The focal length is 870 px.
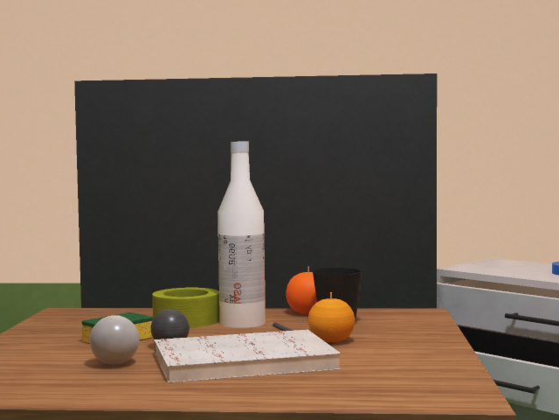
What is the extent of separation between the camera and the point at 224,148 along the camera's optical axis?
1.82 m

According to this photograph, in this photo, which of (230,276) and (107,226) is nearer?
(230,276)

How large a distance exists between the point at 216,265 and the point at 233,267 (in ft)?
1.43

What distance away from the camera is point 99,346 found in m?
1.15

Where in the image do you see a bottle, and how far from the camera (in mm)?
(241, 248), 1401 mm

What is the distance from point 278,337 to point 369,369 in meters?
0.16

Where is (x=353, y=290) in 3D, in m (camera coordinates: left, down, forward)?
(-0.119, 0.128, 1.401)

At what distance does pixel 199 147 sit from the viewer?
1820 millimetres

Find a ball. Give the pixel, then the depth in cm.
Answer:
(114, 339), 114.8 cm

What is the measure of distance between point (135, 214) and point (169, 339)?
2.112ft

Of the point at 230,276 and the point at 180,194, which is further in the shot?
the point at 180,194

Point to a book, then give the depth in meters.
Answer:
(244, 355), 1.135 meters

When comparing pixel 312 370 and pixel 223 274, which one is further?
pixel 223 274

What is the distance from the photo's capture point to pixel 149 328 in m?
1.34

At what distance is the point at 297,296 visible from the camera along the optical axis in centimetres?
148.4

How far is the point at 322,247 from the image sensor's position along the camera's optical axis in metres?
1.82

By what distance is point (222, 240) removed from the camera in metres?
1.42

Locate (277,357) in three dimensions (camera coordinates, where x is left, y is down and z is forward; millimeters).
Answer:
(3, 190, 1123)

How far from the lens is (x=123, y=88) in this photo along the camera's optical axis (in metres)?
1.82

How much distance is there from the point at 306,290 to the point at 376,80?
20.76 inches
